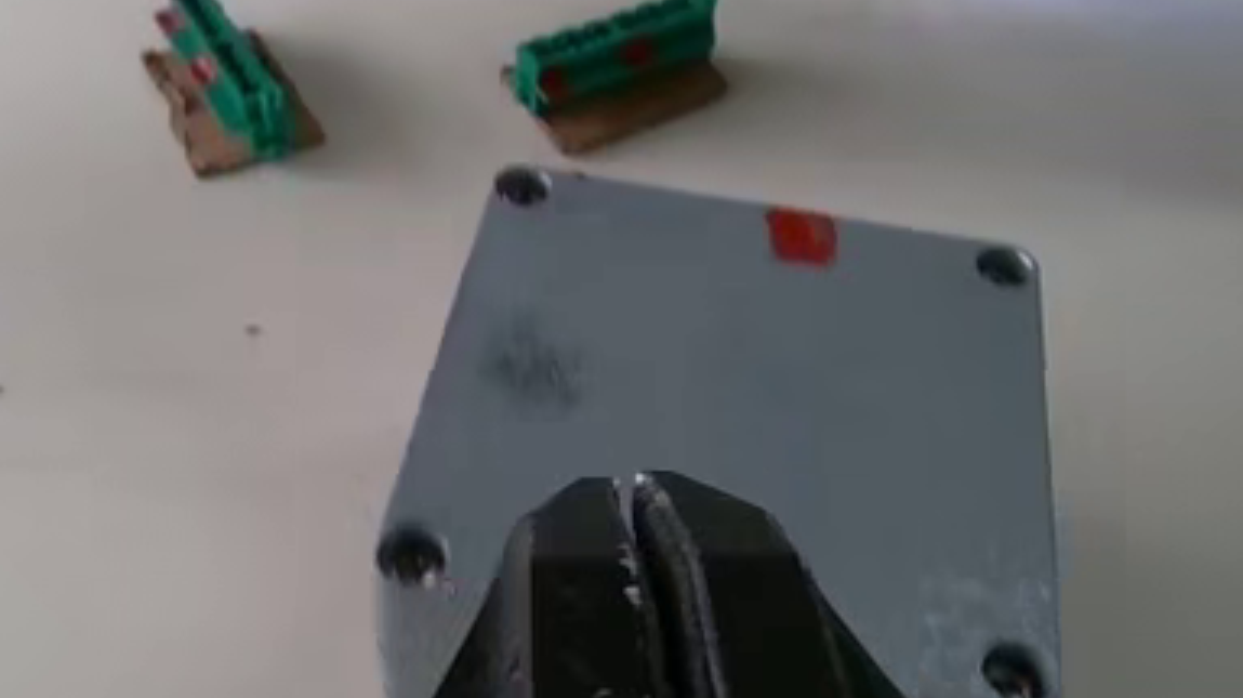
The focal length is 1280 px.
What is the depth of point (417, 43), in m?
0.29
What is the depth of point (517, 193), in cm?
18.4
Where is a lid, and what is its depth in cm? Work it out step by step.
Location: (764, 387)
Edges: (404, 450), (1049, 493)
Size in pixels = sqrt((1049 - 404)^2 + (493 - 450)^2) = 646 px
Actual size ≈ 7.9 cm
Distance = focal length * actual size / size in pixels = 1280 * 7.9 / 646 = 15.7 cm
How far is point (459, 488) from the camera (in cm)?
15.3
